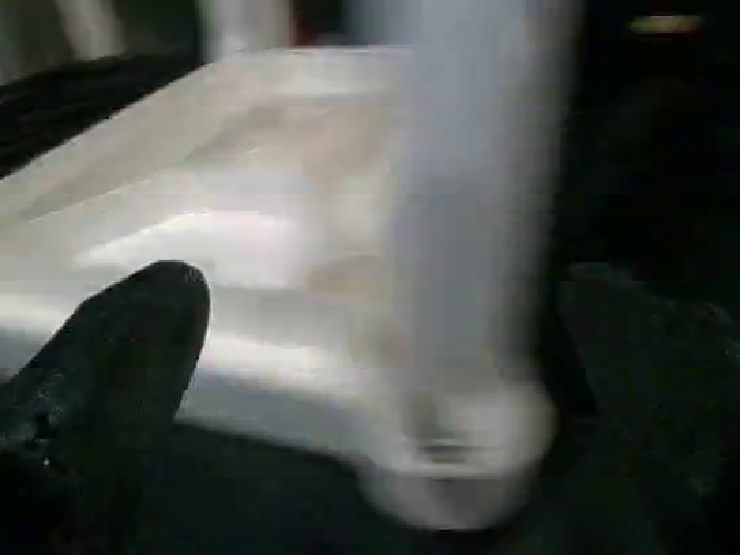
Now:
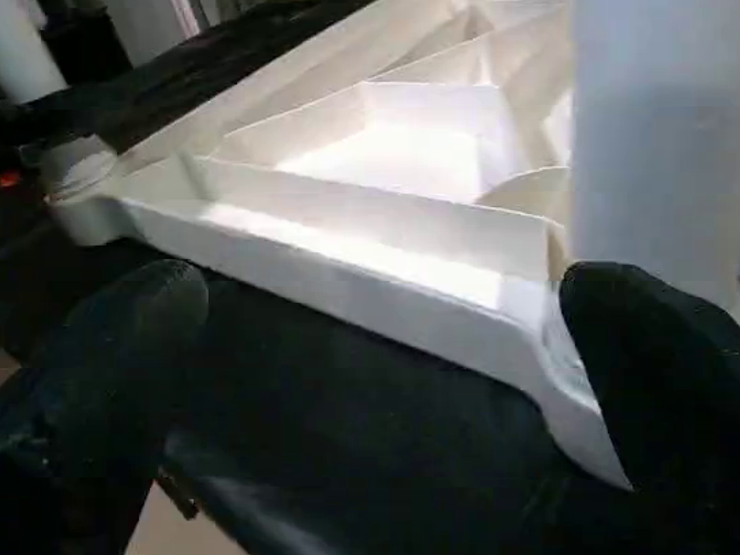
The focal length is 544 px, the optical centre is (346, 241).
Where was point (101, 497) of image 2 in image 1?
on the gripper
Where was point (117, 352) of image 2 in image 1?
on the gripper
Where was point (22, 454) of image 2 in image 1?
on the gripper
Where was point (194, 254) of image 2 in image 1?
out of view
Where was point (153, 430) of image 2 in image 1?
on the gripper
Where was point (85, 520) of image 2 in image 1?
on the gripper
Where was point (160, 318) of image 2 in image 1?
on the gripper
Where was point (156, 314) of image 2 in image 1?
on the gripper
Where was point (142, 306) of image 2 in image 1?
on the gripper
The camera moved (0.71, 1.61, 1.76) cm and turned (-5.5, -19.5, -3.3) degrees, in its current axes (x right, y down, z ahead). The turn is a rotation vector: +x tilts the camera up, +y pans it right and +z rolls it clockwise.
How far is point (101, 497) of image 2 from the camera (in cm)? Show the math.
Same point in image 1: it moves with the camera, so can't triangulate
Depth by eye ≈ 6.6 cm
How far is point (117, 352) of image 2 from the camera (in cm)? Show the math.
Same point in image 1: it moves with the camera, so can't triangulate
Depth by eye ≈ 7.1 cm
